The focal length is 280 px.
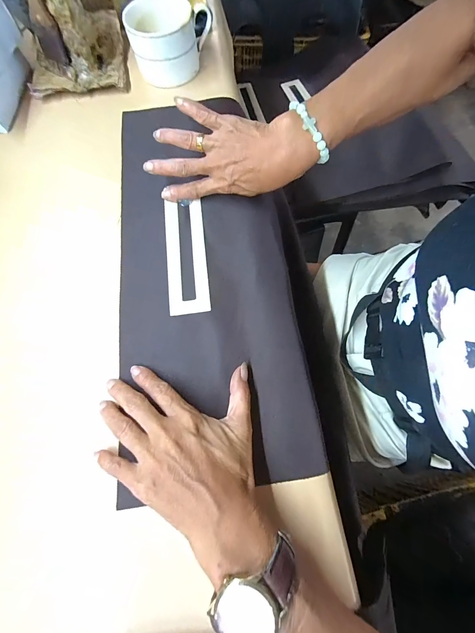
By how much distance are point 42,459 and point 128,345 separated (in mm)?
252

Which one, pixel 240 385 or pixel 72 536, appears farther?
pixel 72 536

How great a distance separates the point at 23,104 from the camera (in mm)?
356

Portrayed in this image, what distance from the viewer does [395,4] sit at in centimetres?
137.6

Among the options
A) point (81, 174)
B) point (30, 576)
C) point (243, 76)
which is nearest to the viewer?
point (30, 576)

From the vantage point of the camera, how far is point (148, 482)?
0.655 feet

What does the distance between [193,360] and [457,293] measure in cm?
21.1

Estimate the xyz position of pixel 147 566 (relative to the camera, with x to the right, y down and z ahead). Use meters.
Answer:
(-0.082, 0.227, 0.265)

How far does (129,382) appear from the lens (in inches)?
9.90

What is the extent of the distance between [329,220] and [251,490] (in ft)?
2.63

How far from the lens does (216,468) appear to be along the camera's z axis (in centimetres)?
20.4

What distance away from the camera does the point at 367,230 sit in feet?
4.19

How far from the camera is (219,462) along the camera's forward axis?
20.7 centimetres

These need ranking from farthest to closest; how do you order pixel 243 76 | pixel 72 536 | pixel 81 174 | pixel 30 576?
1. pixel 243 76
2. pixel 81 174
3. pixel 72 536
4. pixel 30 576

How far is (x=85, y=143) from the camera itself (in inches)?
15.36

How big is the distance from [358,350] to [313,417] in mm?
132

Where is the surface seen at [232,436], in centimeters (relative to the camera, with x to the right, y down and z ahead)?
(-0.3, 9.2, 21.9)

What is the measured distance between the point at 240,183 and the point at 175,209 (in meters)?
0.09

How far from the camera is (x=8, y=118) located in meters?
0.34

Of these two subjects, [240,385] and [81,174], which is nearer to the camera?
[240,385]

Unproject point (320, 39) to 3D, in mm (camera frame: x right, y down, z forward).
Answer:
(211, -704, 657)

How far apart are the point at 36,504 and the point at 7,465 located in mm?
70

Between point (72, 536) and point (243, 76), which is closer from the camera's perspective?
point (72, 536)
